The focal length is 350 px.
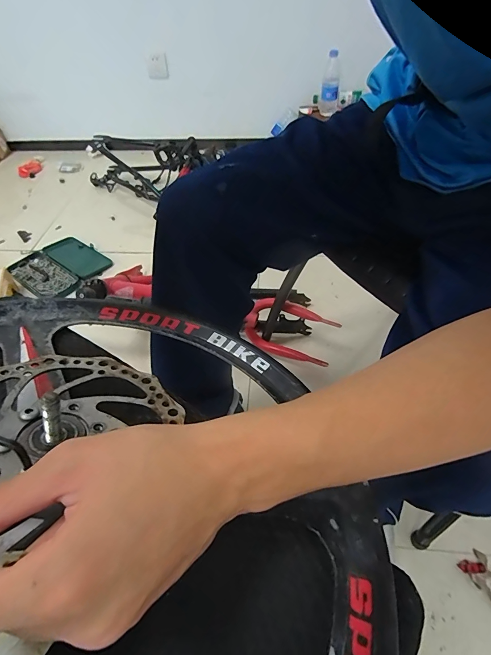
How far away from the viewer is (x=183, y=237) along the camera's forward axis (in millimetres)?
400

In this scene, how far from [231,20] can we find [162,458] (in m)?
1.840

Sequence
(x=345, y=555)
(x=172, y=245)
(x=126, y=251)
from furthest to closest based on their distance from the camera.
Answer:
1. (x=126, y=251)
2. (x=172, y=245)
3. (x=345, y=555)

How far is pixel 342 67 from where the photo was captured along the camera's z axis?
4.424 ft

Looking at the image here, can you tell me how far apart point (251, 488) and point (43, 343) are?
253 millimetres

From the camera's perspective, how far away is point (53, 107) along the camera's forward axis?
1507 mm

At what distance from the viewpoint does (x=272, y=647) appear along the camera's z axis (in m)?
0.188

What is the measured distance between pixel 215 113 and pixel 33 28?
741 mm

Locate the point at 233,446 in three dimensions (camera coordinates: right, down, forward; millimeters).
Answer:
(-6, 58, 169)

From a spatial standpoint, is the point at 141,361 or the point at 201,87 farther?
the point at 201,87

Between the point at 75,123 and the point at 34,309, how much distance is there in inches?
64.05

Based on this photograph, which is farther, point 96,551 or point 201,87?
point 201,87

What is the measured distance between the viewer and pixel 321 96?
1.397 metres

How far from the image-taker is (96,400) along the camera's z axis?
0.232 meters

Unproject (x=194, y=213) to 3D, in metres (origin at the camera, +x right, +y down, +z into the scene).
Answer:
(-0.059, -0.130, 0.396)

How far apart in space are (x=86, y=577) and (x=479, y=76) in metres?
0.345

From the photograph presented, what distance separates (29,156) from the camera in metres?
1.708

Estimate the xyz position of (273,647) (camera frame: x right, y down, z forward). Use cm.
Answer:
(1.5, 17.3, 18.8)

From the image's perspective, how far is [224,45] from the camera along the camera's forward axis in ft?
4.855

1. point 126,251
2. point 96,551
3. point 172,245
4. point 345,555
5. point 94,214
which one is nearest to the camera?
point 96,551

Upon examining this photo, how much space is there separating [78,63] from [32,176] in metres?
0.517

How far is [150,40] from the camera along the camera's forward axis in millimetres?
1382
